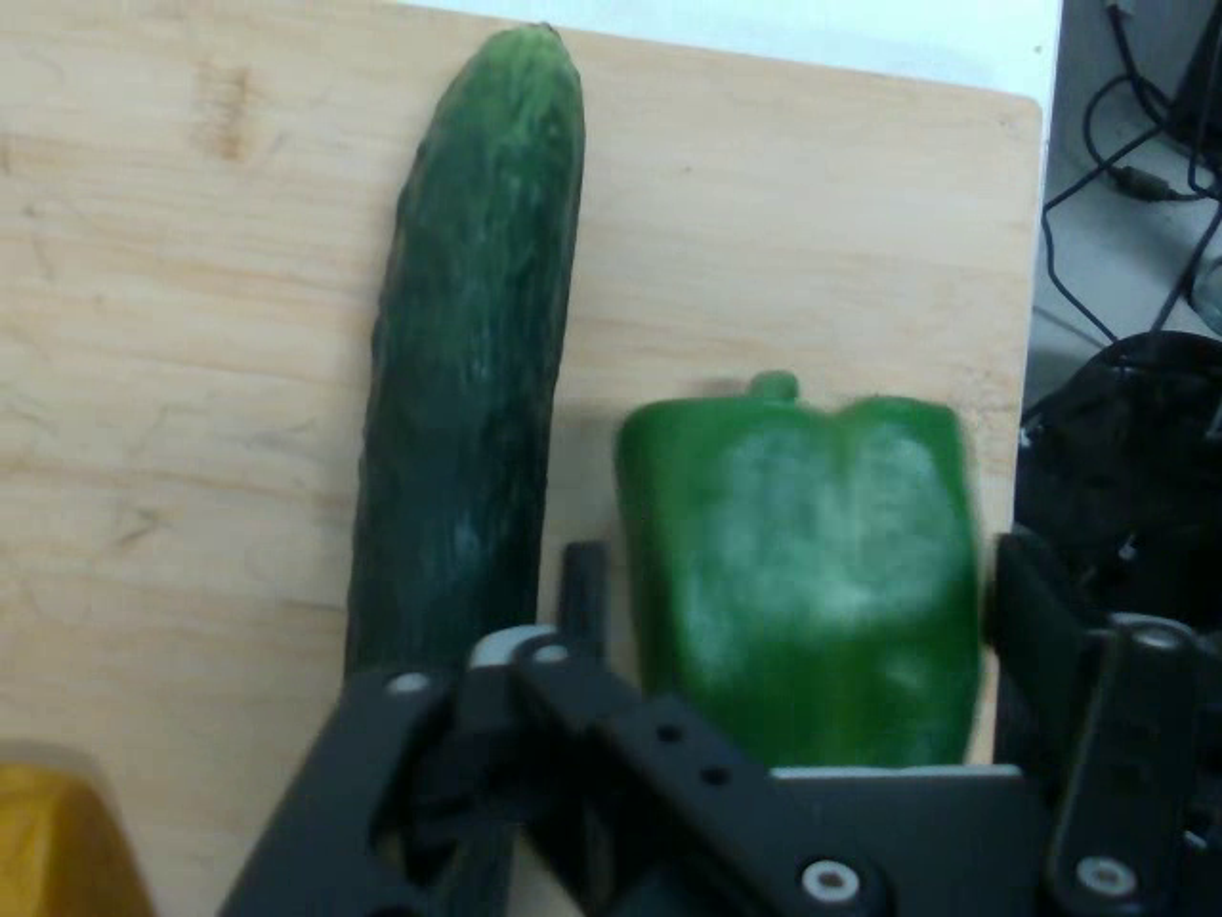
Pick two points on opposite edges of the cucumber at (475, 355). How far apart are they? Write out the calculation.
Physical size ≈ 4.0 cm
Endpoints: (372, 344), (560, 364)
Size in the image = √((560 − 372)² + (364 − 344)²) = 189 px
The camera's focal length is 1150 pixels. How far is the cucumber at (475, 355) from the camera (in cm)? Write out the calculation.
Depth = focal length × physical size ÷ size in the image = 1150 × 4.0 ÷ 189 = 24.3 cm
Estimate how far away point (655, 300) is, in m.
0.275
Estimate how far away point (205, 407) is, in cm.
26.3
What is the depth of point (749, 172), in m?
0.282
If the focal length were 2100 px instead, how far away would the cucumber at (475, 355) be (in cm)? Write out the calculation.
Depth = focal length × physical size ÷ size in the image = 2100 × 4.0 ÷ 189 = 44.4 cm
